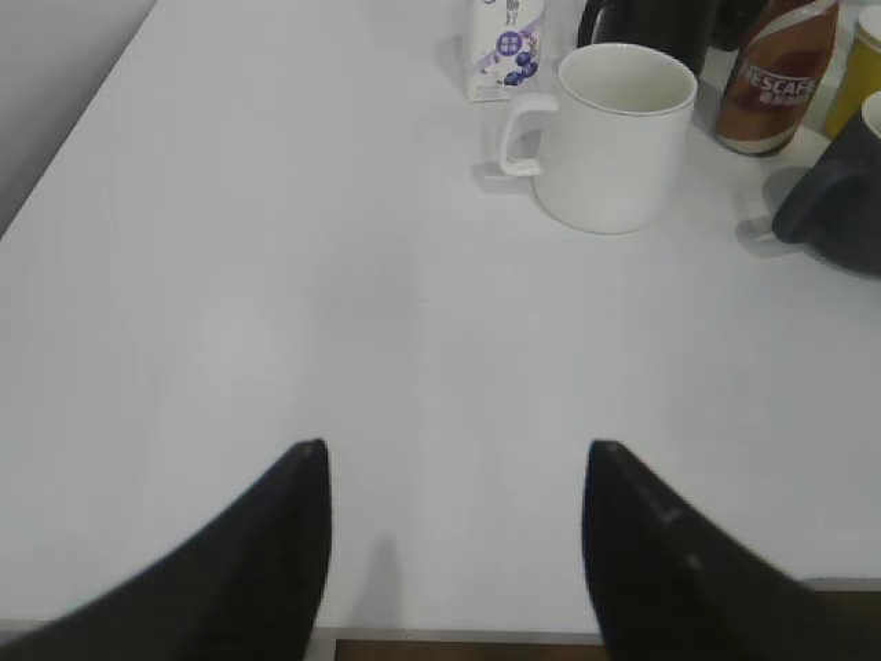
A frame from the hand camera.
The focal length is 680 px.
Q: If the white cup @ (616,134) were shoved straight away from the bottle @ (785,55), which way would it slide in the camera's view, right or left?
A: Left
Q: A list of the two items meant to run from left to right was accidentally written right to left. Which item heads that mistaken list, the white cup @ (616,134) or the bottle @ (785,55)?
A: The bottle
